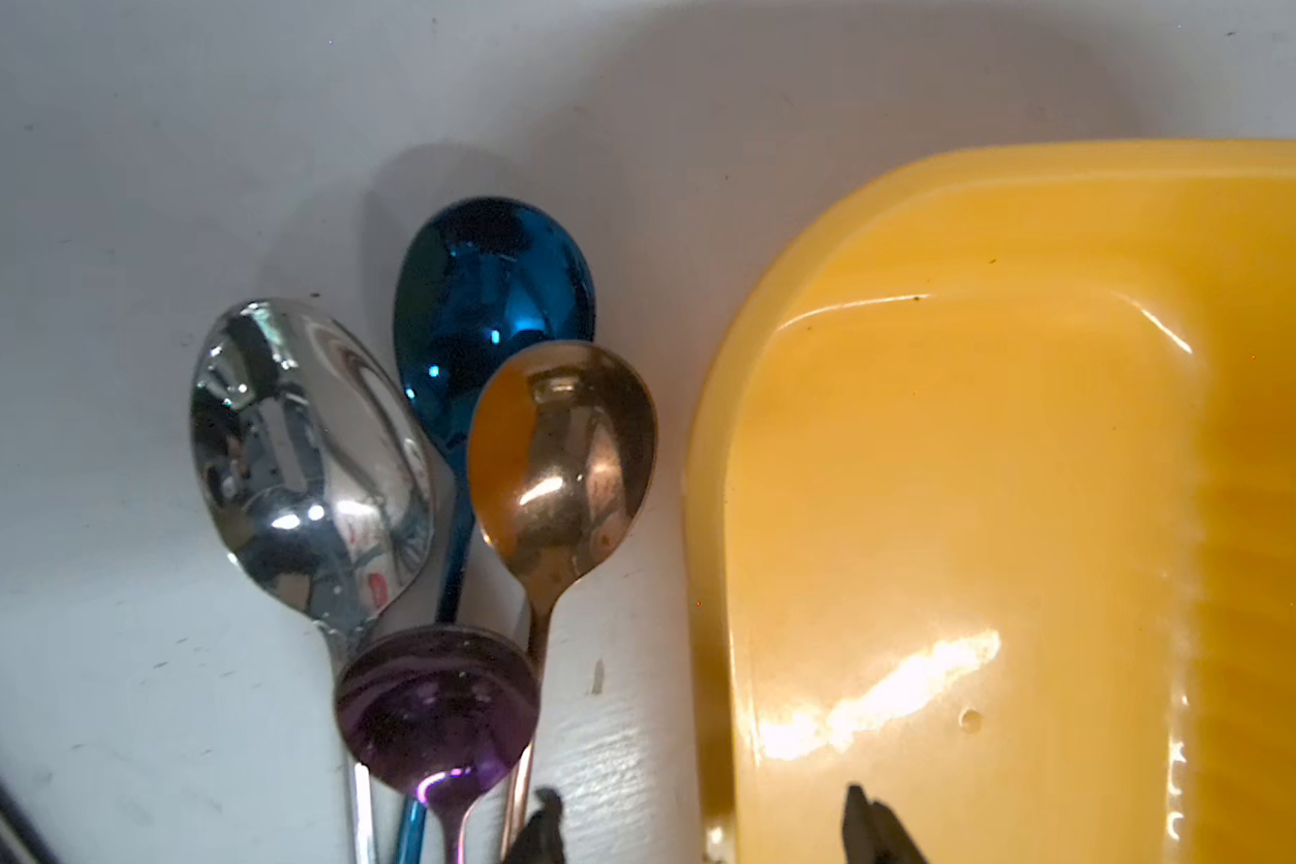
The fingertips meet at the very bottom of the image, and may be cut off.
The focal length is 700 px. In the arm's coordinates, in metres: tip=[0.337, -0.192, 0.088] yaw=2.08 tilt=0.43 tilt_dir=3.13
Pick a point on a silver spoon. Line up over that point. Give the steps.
Silver spoon: at (307, 439)
Where the gripper would land: (638, 633)
Offset right in the image: about -0.061 m
Offset up in the image: about 0.048 m
Image right, in the arm's axes = (cos(yaw), sin(yaw)) = (cos(2.08), sin(2.08)) = (-0.487, 0.873)
Image up, in the arm's axes = (-sin(yaw), cos(yaw)) = (-0.873, -0.487)
Move = offset right * image right + offset up * image up = -0.061 * (-0.487, 0.873) + 0.048 * (-0.873, -0.487) = (-0.012, -0.077) m
Goal = tip + move = (0.337, -0.192) + (-0.012, -0.077) = (0.325, -0.269) m
Length of the move = sqrt((-0.012)^2 + (-0.077)^2) = 0.078 m
Lined up before the move (within 0.02 m)? 0.078 >= 0.02, so no
